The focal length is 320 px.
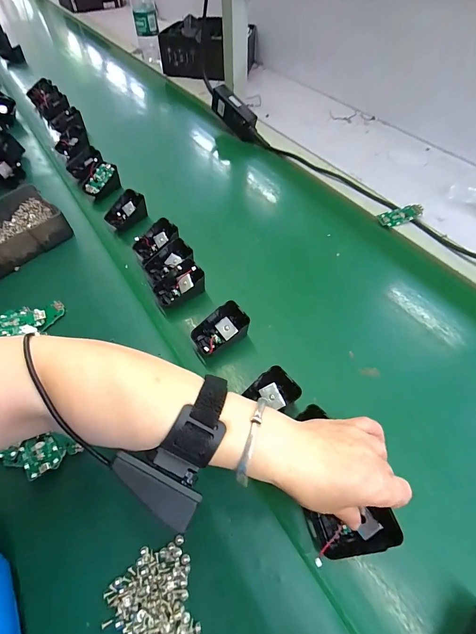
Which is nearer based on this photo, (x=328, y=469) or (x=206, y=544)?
(x=328, y=469)

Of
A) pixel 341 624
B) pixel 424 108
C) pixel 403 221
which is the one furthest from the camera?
pixel 424 108

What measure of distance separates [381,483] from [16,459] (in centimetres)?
34.7

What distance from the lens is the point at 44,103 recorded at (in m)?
0.766

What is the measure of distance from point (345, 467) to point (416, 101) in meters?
1.101

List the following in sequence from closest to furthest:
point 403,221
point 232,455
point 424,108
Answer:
point 232,455
point 403,221
point 424,108

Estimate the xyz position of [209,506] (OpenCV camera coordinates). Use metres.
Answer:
(-0.027, 0.179, 0.298)

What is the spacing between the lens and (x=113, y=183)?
1.878 ft

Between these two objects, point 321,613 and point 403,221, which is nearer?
point 321,613

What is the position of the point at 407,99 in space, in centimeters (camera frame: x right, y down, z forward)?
(49.5, -63.5, 92.3)

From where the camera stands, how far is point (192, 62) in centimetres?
90.1

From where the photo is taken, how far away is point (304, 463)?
0.230 m

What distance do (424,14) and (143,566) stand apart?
3.690ft

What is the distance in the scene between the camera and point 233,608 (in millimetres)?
260

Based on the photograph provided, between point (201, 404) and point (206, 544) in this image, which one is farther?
point (206, 544)

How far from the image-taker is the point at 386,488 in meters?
0.232

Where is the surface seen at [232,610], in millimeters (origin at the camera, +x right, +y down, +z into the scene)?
(-5, 241, 259)

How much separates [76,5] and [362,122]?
1.544 meters

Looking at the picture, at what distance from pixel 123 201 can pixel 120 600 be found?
0.523 meters

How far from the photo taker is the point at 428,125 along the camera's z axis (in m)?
0.974

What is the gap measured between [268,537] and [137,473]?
0.145 m

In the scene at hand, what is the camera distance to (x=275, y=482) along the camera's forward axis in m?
0.228

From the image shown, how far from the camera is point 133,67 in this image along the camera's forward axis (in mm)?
1079
